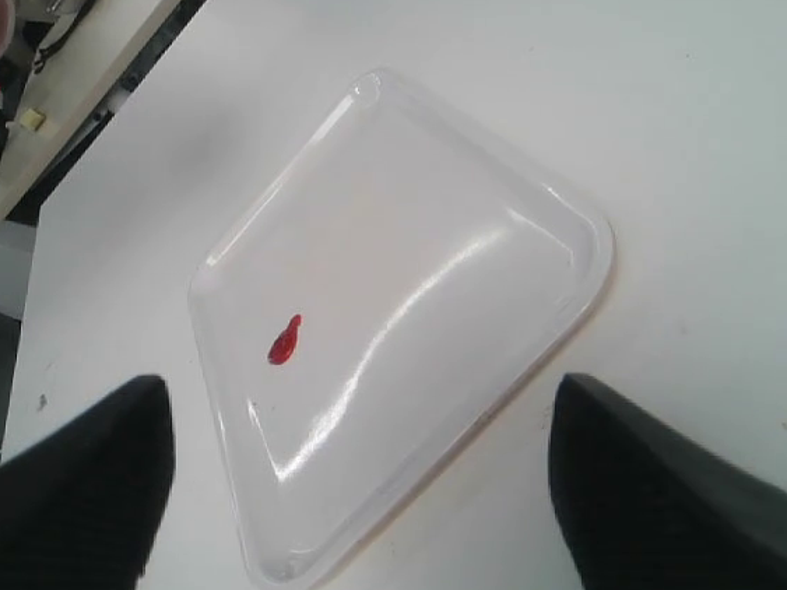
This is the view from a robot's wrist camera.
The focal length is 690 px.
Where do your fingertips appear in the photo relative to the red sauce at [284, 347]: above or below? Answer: The fingertips appear below the red sauce at [284, 347] in the photo.
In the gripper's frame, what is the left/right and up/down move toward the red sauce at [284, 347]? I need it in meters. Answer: Move 0.033 meters left and 0.091 meters down.
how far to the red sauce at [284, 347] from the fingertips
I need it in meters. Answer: Estimated at 0.240 meters.
